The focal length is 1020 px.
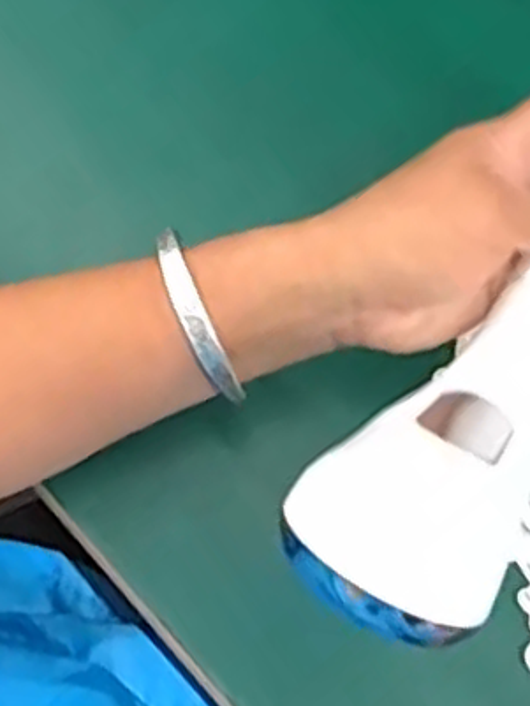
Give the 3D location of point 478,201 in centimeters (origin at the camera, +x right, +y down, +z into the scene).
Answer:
(7.5, -5.4, 35.3)

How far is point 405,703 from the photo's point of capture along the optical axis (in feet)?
1.445

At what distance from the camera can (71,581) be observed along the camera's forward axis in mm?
605

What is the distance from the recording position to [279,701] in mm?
449

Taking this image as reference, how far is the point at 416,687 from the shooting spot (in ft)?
1.448

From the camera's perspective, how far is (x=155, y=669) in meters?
0.507

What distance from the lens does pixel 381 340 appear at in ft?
1.253

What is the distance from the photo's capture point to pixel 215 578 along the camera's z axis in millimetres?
466

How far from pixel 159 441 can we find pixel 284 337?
0.382 ft

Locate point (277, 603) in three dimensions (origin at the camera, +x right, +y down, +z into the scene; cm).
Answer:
(0.6, 10.3, 46.1)

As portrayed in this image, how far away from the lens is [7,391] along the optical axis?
15.43 inches

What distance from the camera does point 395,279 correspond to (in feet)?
1.180

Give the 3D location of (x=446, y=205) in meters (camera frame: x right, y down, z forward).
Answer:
(0.064, -0.053, 0.356)
